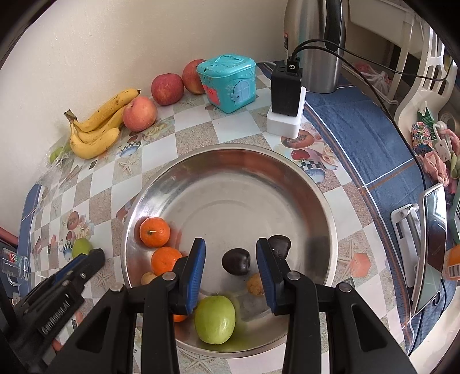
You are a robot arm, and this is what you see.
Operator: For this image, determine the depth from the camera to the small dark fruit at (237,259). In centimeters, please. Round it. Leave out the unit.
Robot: 16
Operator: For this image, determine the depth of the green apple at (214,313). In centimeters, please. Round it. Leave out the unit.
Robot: 13
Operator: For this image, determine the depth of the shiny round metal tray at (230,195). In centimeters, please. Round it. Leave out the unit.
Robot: 22
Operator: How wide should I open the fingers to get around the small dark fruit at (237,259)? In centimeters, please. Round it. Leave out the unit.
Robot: 3
